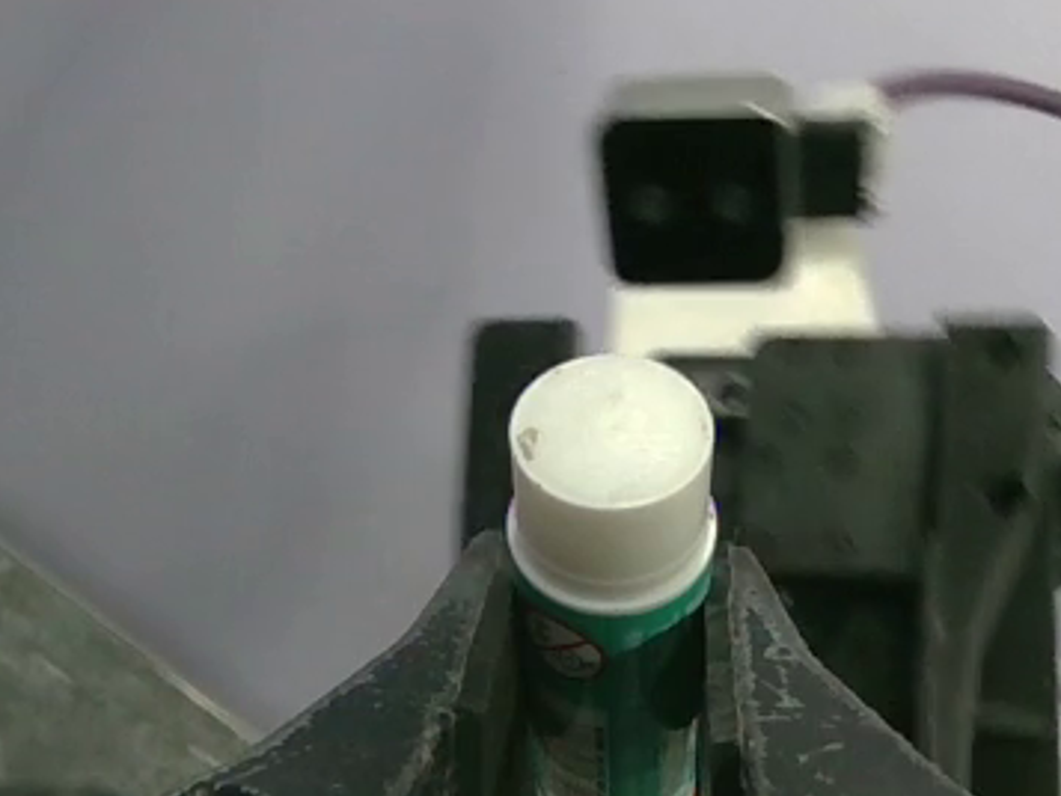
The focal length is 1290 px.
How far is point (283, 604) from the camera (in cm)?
89.1
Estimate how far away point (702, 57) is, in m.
0.79
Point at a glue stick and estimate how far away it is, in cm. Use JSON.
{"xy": [610, 420], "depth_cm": 11.1}
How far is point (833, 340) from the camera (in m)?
0.26
